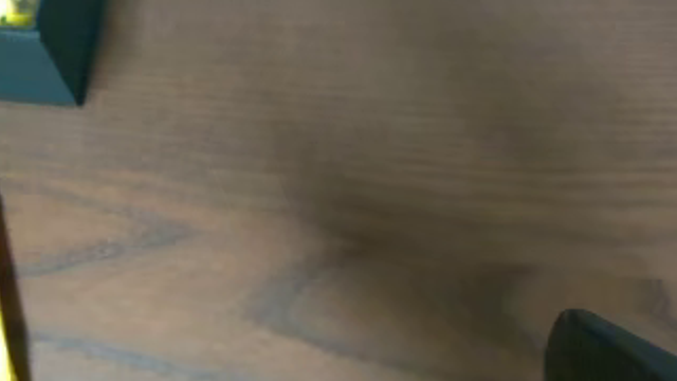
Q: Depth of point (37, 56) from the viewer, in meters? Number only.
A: 0.283
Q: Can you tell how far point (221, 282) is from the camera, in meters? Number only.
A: 0.322
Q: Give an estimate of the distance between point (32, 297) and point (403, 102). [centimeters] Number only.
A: 20.6
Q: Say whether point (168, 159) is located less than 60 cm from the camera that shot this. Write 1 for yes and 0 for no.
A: 1
